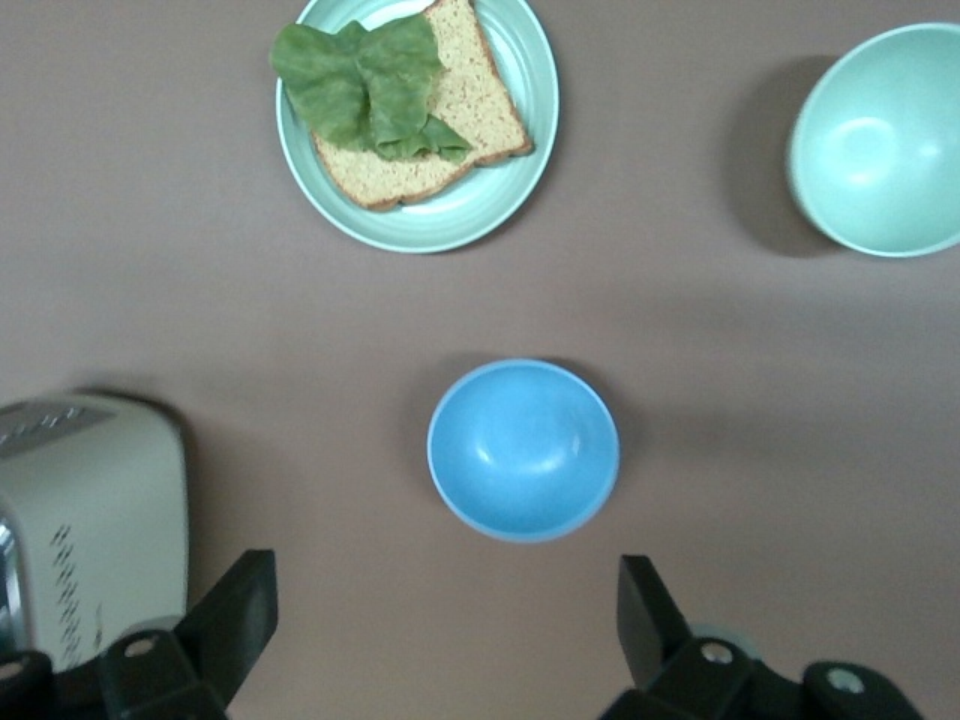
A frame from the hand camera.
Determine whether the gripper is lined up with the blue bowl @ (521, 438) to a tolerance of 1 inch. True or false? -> False.
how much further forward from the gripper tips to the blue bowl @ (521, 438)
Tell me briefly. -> Close to 11.6 inches.
